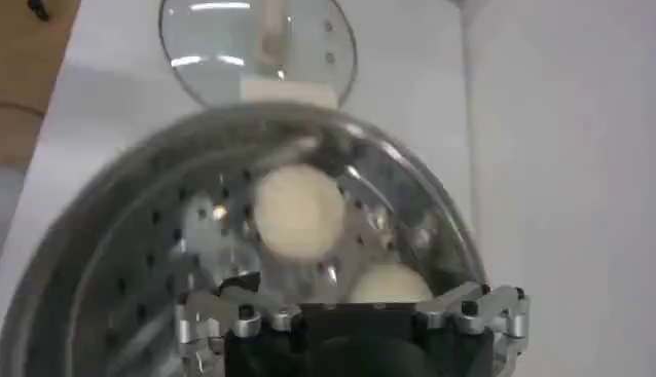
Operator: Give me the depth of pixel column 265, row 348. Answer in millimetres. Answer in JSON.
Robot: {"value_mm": 115}
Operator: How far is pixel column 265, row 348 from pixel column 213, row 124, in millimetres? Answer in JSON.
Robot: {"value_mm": 153}
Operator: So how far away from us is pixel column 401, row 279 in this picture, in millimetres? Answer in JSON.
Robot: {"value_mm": 275}
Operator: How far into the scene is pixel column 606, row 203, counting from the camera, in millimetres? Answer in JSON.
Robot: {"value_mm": 374}
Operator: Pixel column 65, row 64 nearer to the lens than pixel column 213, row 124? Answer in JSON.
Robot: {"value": false}
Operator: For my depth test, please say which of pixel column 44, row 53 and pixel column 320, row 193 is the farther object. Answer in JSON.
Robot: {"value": "pixel column 44, row 53"}
